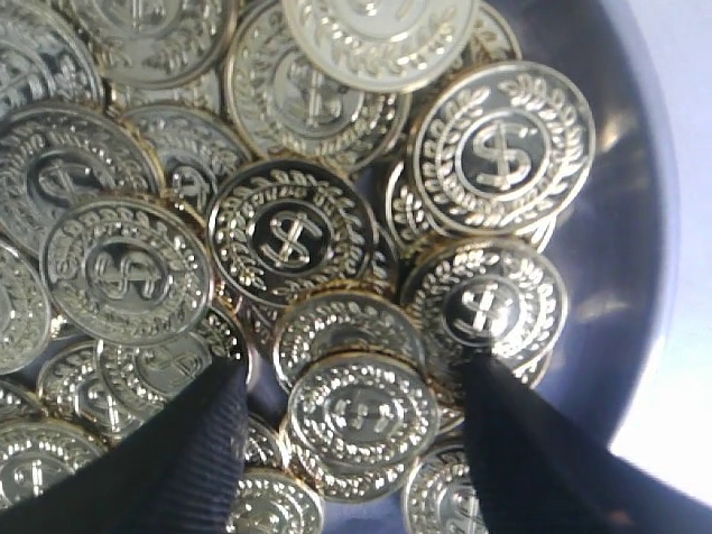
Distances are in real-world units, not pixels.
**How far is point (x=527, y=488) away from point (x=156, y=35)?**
0.094 meters

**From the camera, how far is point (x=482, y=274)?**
0.109 meters

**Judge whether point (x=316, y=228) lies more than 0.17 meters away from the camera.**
Nope

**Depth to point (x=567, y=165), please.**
0.102 meters

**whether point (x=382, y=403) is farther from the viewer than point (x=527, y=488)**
Yep

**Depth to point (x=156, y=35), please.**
0.092 meters

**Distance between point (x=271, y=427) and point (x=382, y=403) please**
0.026 meters

